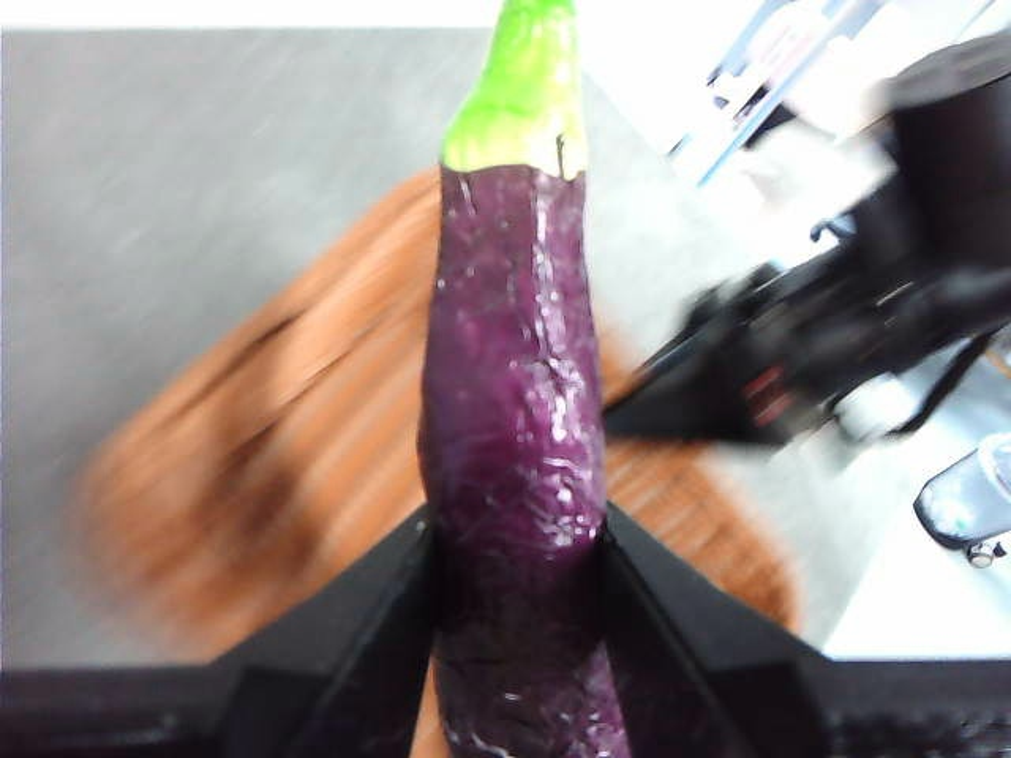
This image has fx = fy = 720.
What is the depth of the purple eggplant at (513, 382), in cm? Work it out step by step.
Real size ≈ 2.8 cm
Edge pixels: (422, 390), (597, 376)
Size in the image = √((597 - 422)² + (390 - 376)²) = 176 px
Depth = focal length · real size / size in the image = 720 · 2.8 / 176 = 11.5 cm
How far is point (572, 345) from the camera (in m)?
0.110
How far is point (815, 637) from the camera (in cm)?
60.9
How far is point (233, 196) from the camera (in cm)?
58.6
